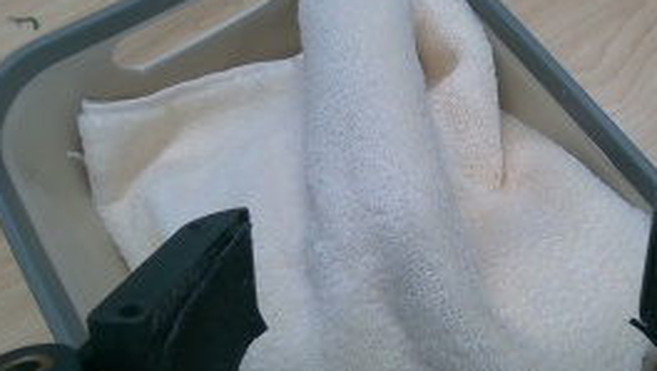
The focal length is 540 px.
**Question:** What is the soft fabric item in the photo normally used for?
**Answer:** Drying things

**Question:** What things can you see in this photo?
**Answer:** A cream towel, a beige and grey basket, a light wooden surface and parts of a black gripper.

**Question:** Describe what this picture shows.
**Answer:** A cream towel lies bunched up in a beige basket with a grey rim on a light wooden surface, with black gripper parts in the foreground.

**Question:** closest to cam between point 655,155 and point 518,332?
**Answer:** point 518,332

